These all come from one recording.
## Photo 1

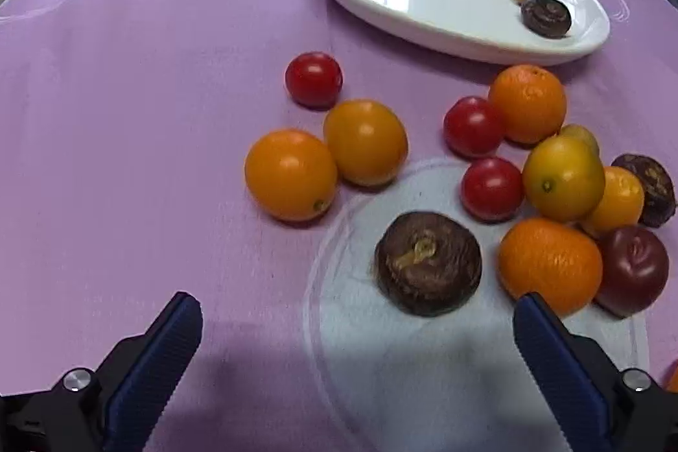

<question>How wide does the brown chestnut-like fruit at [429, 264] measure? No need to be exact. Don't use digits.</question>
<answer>Four centimetres.</answer>
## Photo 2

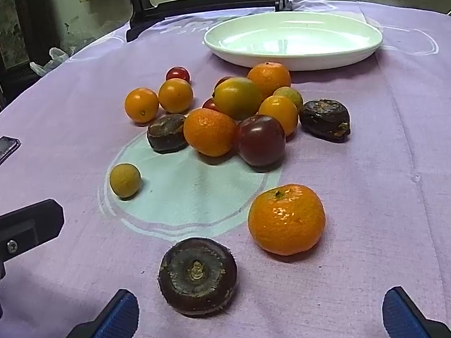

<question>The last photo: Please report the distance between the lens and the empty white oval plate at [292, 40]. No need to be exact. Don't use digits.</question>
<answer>Forty-three centimetres.</answer>
